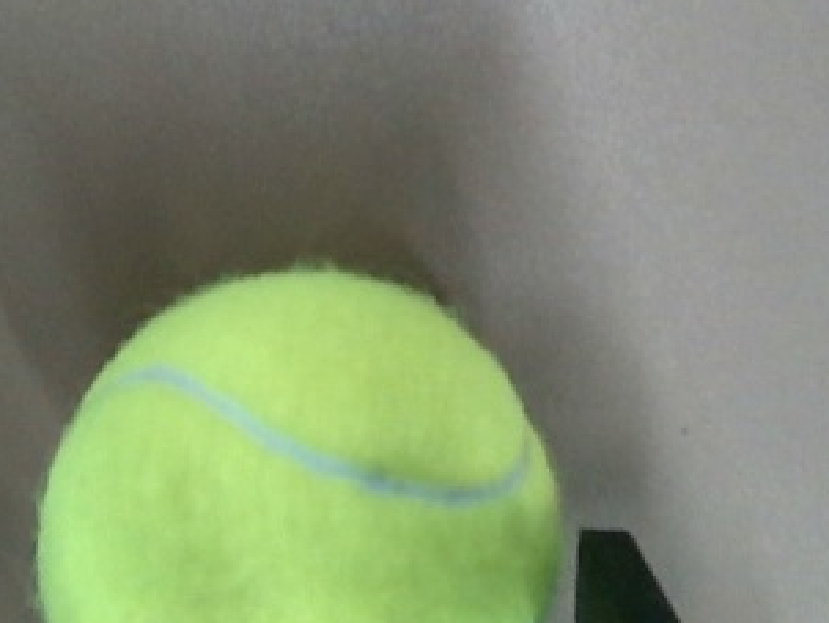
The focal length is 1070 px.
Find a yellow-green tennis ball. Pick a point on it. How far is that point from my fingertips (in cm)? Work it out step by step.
Where the fingertips would meet: pixel (274, 555), depth: about 16.4 cm
Yellow-green tennis ball: pixel (303, 536), depth: about 10.6 cm
Forward = object depth - fingertip depth = 10.6 - 16.4 = -5.8 cm
Right of the fingertips: about 0.7 cm
Down from the fingertips: about -2.3 cm
Straight-line distance = sqrt(forward^2 + right^2 + down^2) = sqrt((-5.8)^2 + 0.7^2 + (-2.3)^2) = 6.3 cm
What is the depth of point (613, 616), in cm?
12.7
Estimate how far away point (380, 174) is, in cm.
16.4
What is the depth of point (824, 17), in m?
0.163
